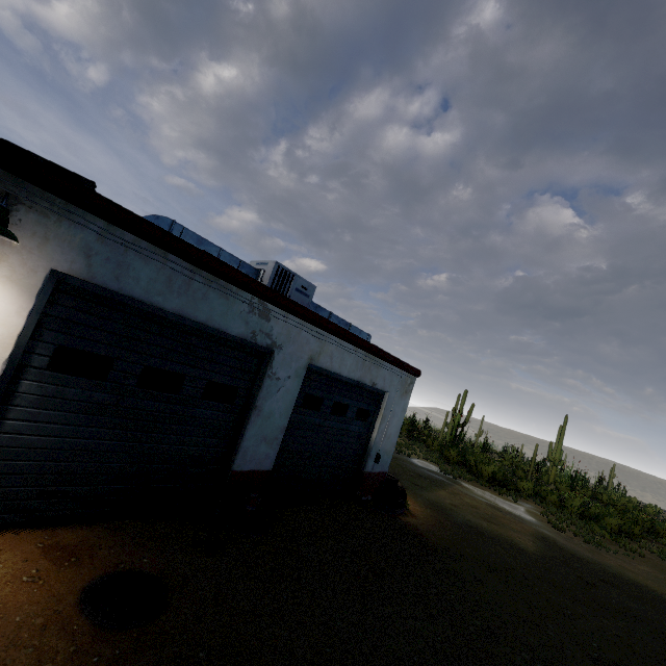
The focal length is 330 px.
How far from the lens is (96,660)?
9.94ft

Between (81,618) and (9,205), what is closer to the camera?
(81,618)

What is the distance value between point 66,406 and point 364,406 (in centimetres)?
679

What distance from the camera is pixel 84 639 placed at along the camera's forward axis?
3.18 meters

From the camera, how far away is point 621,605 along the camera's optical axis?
9438 mm

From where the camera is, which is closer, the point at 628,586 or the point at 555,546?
the point at 628,586

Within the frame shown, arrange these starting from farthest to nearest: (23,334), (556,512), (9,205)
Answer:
(556,512), (23,334), (9,205)

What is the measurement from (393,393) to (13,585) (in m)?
8.51

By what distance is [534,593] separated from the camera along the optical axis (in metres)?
8.05

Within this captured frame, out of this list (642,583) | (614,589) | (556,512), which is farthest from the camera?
(556,512)

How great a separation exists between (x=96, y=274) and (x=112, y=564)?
369cm

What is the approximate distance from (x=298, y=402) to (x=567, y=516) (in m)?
25.3

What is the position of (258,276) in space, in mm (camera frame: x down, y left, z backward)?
(-1272, 1669, -7469)

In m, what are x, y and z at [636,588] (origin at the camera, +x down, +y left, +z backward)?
(9.01, -10.70, -11.75)

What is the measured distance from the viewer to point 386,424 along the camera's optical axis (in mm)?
10125

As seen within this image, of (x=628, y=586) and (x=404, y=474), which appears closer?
(x=628, y=586)

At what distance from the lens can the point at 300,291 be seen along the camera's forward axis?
803 cm

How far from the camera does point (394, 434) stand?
10602mm

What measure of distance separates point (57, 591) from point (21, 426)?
75.9 inches

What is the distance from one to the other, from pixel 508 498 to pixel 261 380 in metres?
23.7

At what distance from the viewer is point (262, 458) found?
22.2ft

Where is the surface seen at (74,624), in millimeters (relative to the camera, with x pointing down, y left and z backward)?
(2876, 2548, -3281)

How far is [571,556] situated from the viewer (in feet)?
42.1
